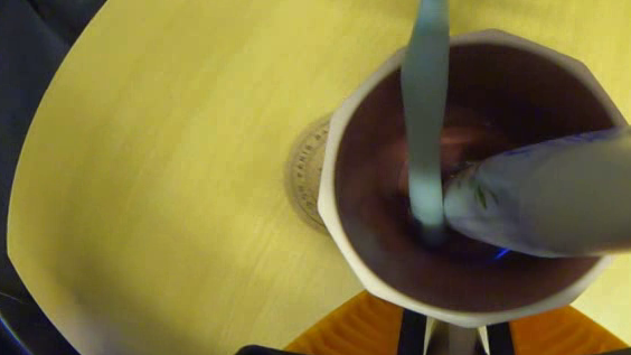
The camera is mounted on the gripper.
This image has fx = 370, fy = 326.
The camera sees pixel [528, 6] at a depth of 208 millimeters.
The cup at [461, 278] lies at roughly 94 millimeters from the camera.
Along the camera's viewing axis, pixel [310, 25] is 272 millimeters out.
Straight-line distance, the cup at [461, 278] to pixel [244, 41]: 278 millimeters.
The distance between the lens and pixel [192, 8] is 336 millimeters.
